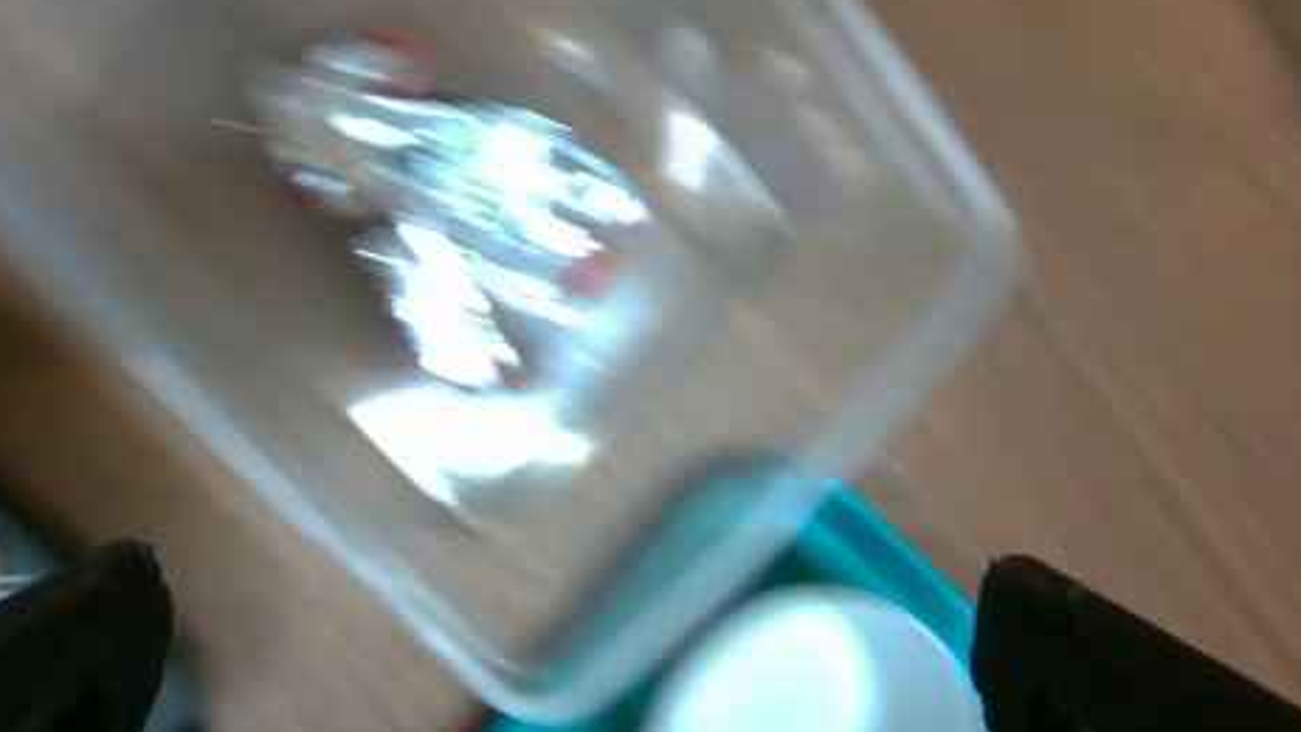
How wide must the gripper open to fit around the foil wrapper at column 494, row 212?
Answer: roughly 7.5 cm
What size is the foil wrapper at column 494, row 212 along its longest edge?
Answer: 12.7 cm.
